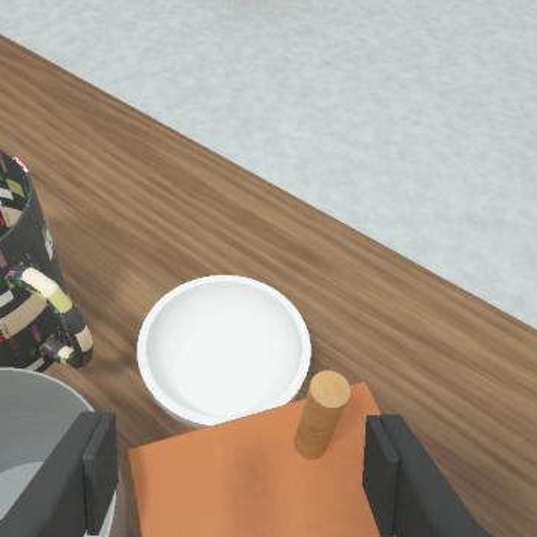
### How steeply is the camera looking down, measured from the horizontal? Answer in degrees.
50

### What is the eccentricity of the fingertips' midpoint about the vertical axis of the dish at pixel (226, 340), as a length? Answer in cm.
11.2

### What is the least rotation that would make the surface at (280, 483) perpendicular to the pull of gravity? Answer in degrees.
0

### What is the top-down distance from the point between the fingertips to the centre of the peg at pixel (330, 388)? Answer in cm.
5.6

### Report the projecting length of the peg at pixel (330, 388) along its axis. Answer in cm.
5.1

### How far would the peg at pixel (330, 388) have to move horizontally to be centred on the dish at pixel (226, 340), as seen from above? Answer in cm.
7.7

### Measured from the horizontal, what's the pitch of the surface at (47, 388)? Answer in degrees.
89

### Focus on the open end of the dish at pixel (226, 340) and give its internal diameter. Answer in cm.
8.7

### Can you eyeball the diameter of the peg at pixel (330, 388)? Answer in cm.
1.4

